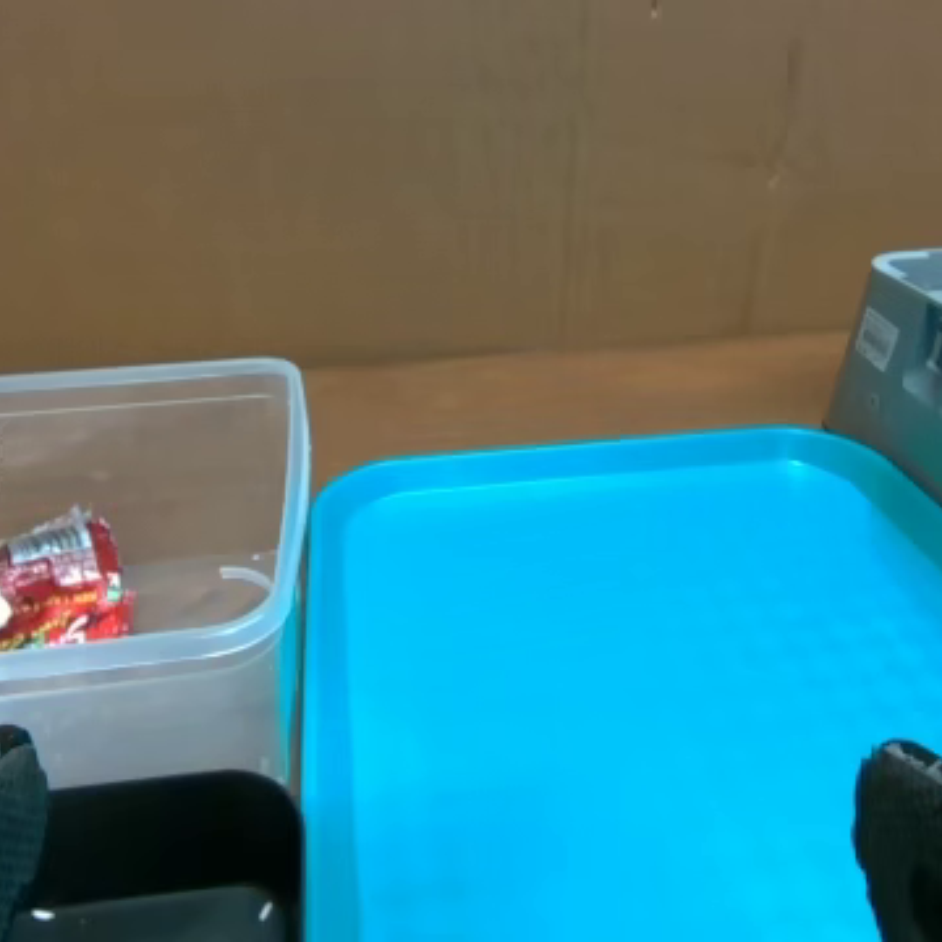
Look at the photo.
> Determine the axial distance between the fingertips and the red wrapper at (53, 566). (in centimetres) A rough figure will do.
approx. 23 centimetres
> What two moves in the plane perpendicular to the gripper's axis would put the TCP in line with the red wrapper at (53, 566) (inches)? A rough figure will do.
left: 7 inches, down: 5 inches
